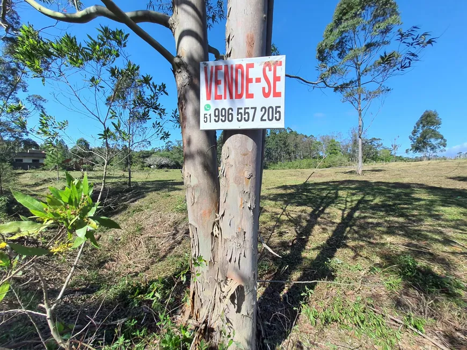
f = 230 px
<question>Between point (62, 216) and the white rectangular sign seen at (242, 93), what's closest to the camera?</question>
<answer>Point (62, 216)</answer>
<question>How far is point (252, 9) to point (225, 232)? No need to be exact.</question>
<answer>1.6 m</answer>
<question>Less than 2.5 m from the camera: is that where point (235, 282) is?</question>
<answer>Yes</answer>
<question>distance from camera to point (225, 232)? No need to be exact.</question>
<answer>1.7 m</answer>
<question>From where this photo was taken, how far away is point (252, 9)? No need to be exact.</question>
<answer>1.6 m</answer>
